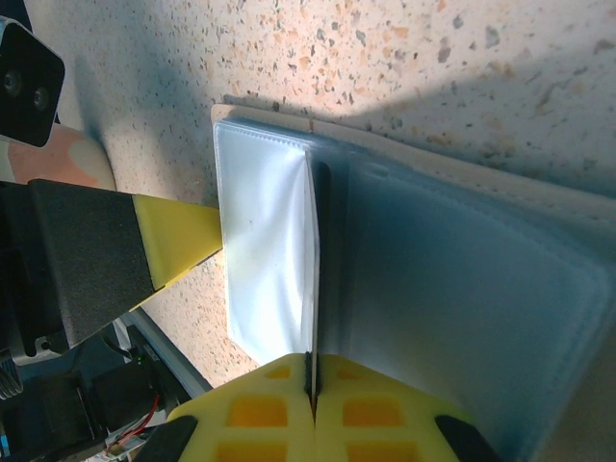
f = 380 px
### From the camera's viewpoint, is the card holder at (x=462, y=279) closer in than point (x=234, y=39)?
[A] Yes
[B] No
[A]

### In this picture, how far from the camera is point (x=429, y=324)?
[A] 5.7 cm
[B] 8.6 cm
[B]

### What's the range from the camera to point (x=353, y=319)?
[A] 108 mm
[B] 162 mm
[A]

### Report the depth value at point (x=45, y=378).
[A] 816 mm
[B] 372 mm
[B]

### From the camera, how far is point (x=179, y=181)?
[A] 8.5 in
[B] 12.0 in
[A]

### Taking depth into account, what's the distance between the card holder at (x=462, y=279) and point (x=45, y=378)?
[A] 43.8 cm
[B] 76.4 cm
[A]

